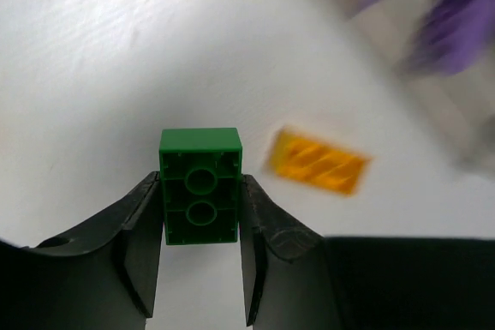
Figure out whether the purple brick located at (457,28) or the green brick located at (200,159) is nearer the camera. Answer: Looks like the green brick.
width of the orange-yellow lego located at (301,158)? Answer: Best guess: 3.0 cm.
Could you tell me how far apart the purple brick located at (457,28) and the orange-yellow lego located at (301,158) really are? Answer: Best guess: 12.4 cm.
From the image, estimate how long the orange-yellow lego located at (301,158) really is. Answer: I'd put the orange-yellow lego located at (301,158) at 6.3 cm.
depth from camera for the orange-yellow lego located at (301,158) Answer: Roughly 21.6 cm from the viewpoint.
